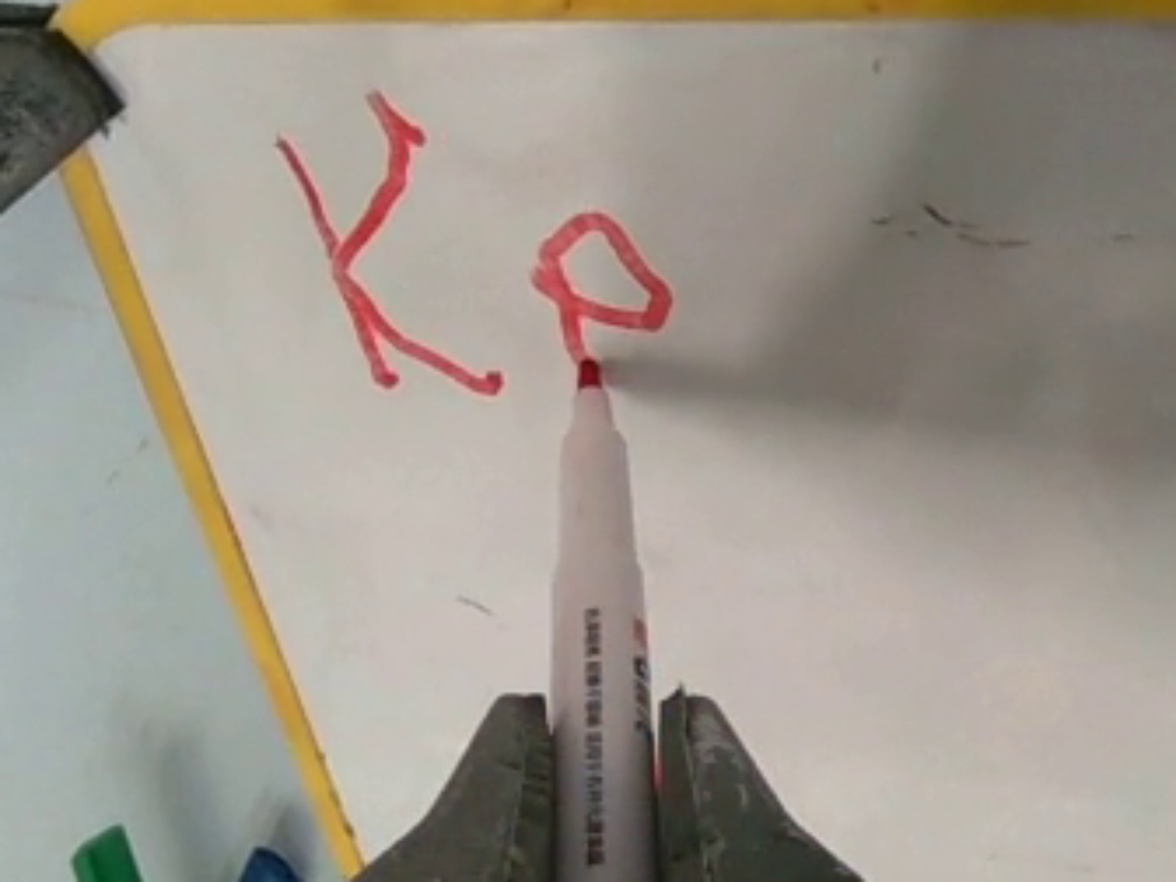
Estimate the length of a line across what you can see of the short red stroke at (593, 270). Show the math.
Actual size ≈ 1.4 cm
Endpoints: (569, 222), (622, 328)
Size in the image = sqrt((622 - 569)^2 + (328 - 222)^2) = 119 px
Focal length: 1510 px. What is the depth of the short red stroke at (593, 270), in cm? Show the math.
Distance from the camera = focal length * actual size / size in the image = 1510 * 1.4 / 119 = 17.8 cm
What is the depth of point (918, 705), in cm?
20.4
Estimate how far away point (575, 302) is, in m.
0.177
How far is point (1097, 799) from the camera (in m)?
0.205
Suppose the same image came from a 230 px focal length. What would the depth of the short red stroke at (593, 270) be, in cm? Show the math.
Distance from the camera = focal length * actual size / size in the image = 230 * 1.4 / 119 = 2.7 cm
